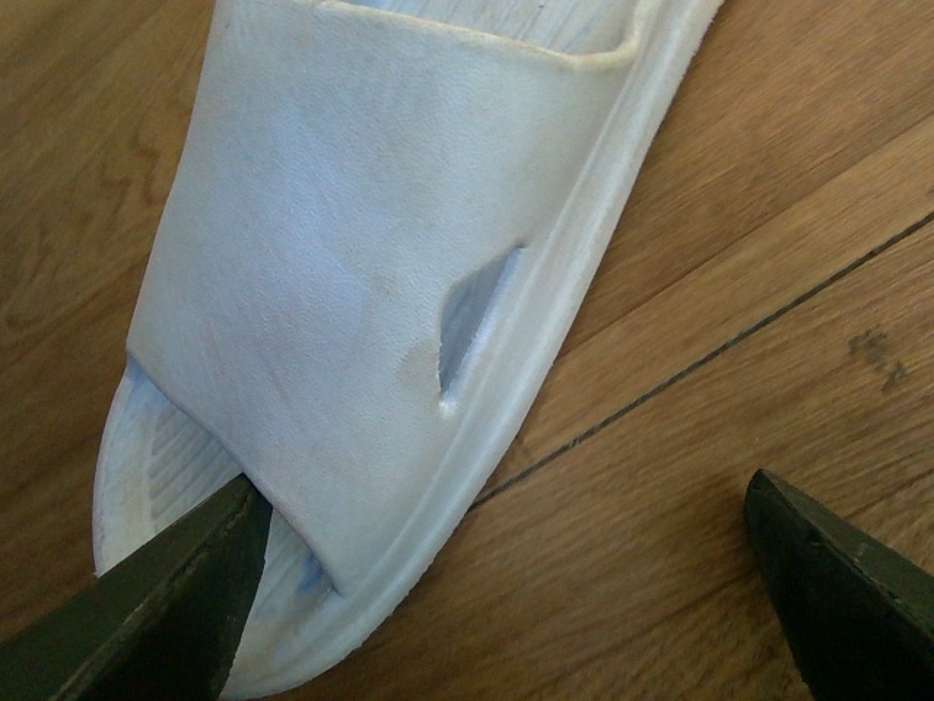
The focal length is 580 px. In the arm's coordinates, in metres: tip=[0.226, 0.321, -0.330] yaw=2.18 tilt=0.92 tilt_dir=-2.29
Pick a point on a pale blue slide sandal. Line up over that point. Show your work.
Pale blue slide sandal: at (365, 292)
Spot straight below the gripper: (534, 501)
Gap right in the picture ~ -0.018 m
Gap up in the picture ~ 0.027 m
Picture right, in the arm's axes = (cos(yaw), sin(yaw)) = (cos(2.18), sin(2.18)) = (-0.572, 0.820)
Picture up, in the arm's axes = (-sin(yaw), cos(yaw)) = (-0.820, -0.572)
Move = gap right * picture right + gap up * picture up = -0.018 * (-0.572, 0.820) + 0.027 * (-0.820, -0.572) = (-0.012, -0.030) m
Target = tip + move = (0.226, 0.321) + (-0.012, -0.030) = (0.214, 0.291) m
Length of the move = sqrt((-0.012)**2 + (-0.030)**2) = 0.032 m
Already lined up (within 0.02 m)? 0.032 >= 0.02, so no
